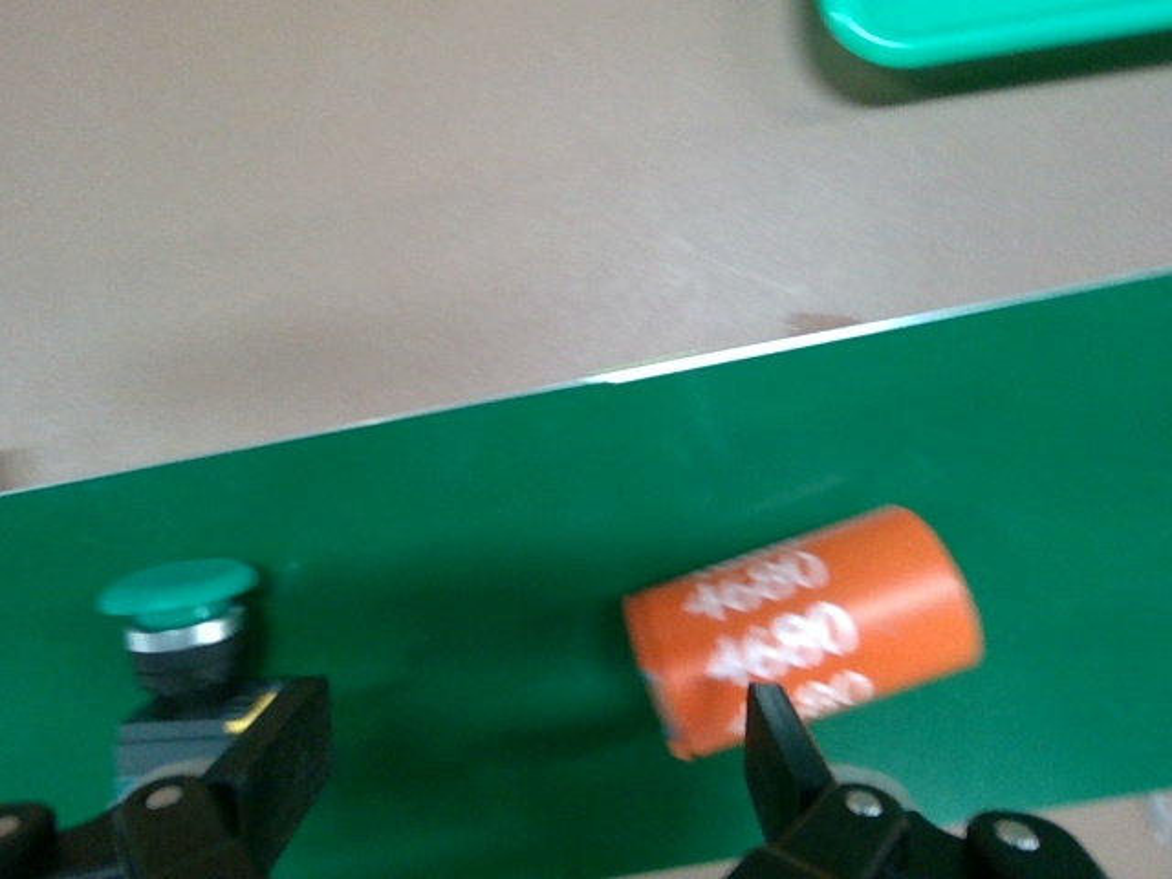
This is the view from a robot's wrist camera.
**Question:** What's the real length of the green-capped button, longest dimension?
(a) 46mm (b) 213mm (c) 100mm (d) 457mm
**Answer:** a

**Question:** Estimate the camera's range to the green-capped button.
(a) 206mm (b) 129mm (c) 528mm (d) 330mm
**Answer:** a

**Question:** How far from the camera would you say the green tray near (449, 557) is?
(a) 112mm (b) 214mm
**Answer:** b

